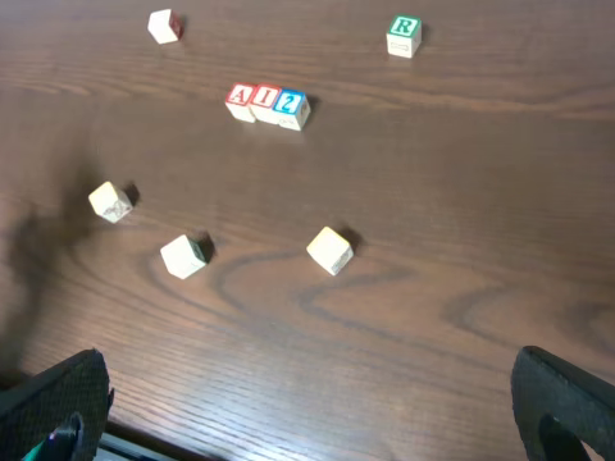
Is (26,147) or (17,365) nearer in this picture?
(17,365)

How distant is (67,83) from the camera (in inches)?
23.93

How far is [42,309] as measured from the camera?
0.475 m

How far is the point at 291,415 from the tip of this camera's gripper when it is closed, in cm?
30.3

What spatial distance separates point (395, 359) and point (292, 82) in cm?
33.8

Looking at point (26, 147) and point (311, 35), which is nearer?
point (311, 35)

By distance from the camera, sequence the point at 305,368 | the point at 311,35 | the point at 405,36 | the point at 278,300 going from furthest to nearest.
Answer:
1. the point at 311,35
2. the point at 405,36
3. the point at 278,300
4. the point at 305,368

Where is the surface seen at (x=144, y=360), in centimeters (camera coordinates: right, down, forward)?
(-16.7, 13.3, 42.2)

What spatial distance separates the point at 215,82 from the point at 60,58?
11.42 inches

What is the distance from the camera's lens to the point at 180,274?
430mm

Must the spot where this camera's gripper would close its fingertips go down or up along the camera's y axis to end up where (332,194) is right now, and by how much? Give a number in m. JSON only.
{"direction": "up", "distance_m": 0.073}

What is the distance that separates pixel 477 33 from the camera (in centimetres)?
46.6

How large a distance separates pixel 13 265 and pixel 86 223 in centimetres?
10.8

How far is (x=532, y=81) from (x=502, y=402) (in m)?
0.317

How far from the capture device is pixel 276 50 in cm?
53.1

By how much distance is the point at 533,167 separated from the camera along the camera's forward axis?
1.301 feet

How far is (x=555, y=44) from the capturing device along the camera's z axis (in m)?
0.438

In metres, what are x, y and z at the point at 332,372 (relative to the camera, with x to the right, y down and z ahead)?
(0.022, 0.127, 0.374)

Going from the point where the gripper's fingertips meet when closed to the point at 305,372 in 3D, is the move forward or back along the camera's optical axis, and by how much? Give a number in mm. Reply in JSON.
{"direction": "forward", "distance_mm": 284}

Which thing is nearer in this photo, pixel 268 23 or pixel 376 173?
pixel 376 173

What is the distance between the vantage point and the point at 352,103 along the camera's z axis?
0.473 metres

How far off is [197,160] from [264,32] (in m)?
0.200

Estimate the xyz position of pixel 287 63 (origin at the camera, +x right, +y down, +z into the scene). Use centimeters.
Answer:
(-2.5, -20.9, 51.8)

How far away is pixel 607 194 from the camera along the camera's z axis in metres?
0.371

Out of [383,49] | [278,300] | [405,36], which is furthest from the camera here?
[383,49]

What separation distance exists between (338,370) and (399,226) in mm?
148

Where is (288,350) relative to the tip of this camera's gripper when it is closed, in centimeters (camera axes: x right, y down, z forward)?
(-1.6, 7.8, 29.5)
